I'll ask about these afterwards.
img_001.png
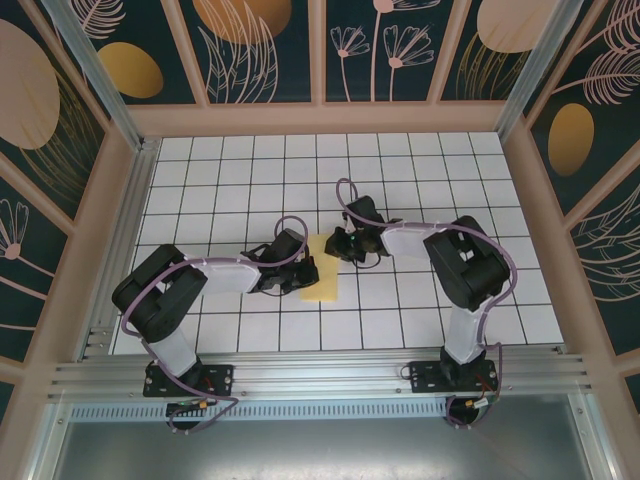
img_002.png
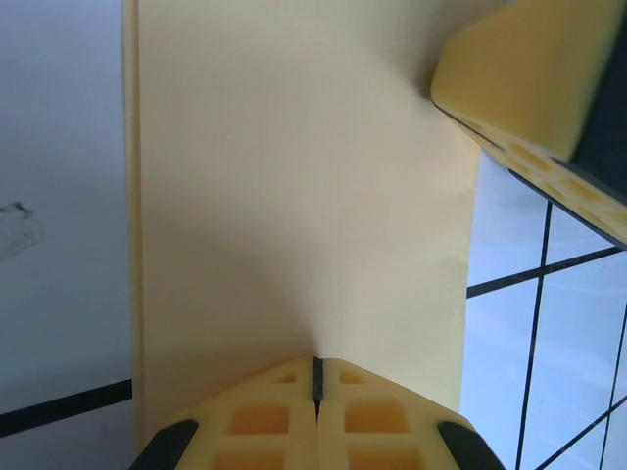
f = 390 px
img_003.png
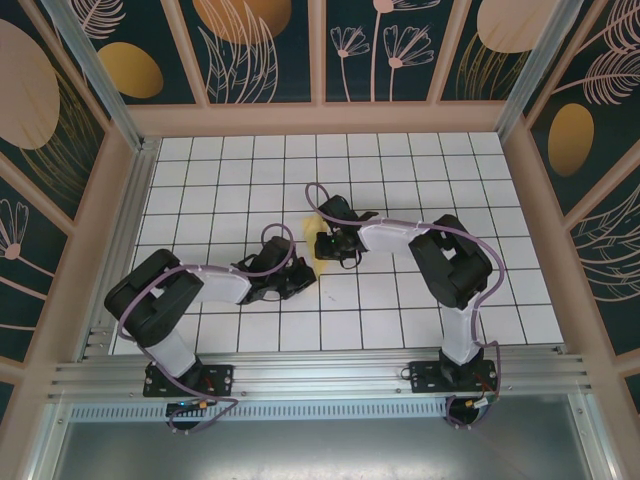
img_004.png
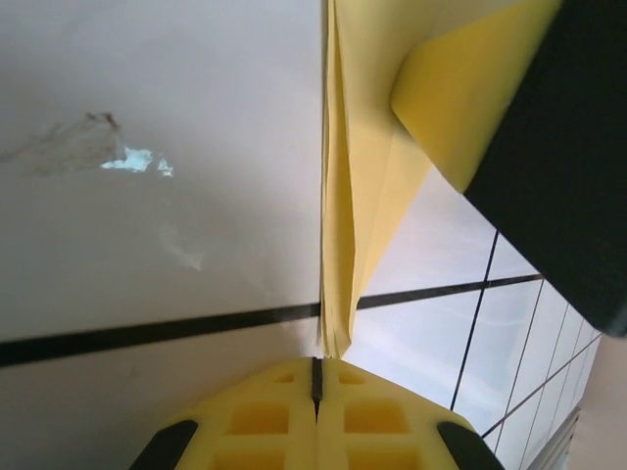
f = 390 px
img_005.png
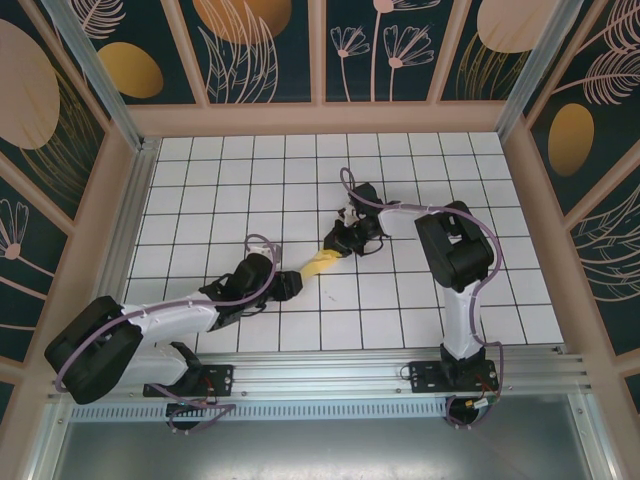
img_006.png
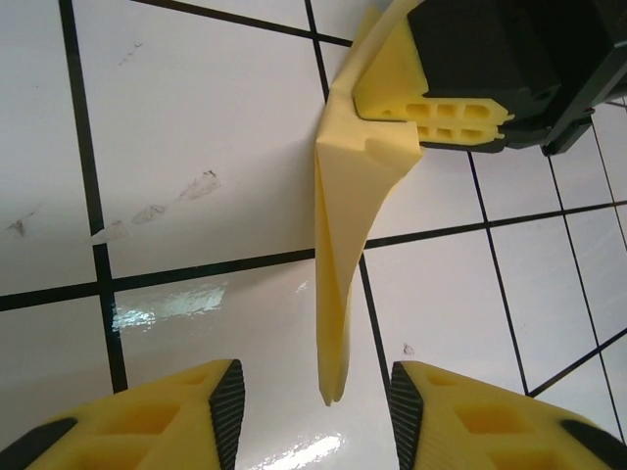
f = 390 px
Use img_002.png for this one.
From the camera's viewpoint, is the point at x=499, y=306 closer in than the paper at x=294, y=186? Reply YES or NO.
NO.
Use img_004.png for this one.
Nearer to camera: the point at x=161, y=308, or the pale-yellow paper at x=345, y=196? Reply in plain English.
The point at x=161, y=308, by the look of it.
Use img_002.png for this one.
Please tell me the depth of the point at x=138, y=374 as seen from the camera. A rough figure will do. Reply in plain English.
About 0.07 meters.
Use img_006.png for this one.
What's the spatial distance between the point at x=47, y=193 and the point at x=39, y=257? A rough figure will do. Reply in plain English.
Around 0.02 meters.
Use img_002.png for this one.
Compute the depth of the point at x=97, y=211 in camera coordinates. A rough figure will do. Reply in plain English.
That's 0.06 meters.
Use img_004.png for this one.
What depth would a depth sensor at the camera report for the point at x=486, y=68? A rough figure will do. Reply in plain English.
I'd estimate 0.07 meters.
